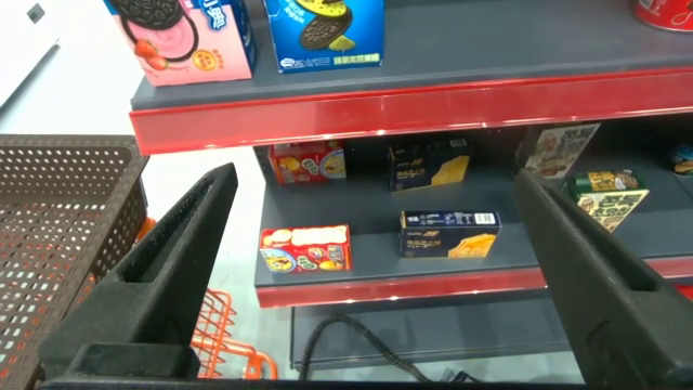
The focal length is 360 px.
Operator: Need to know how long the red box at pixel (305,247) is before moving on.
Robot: about 16.6 cm
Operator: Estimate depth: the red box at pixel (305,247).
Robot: about 65.4 cm
